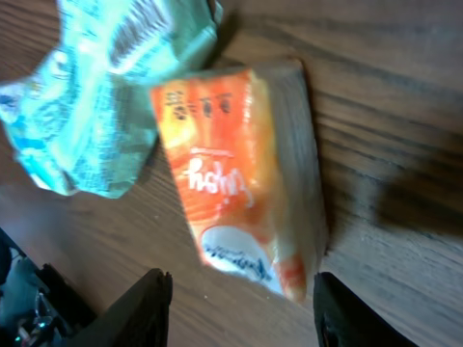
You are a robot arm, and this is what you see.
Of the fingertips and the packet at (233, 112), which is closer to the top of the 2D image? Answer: The packet at (233, 112).
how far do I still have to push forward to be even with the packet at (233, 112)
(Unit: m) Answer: 0.013 metres.
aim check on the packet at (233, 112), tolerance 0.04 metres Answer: no
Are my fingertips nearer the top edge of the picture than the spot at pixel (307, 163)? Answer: No.
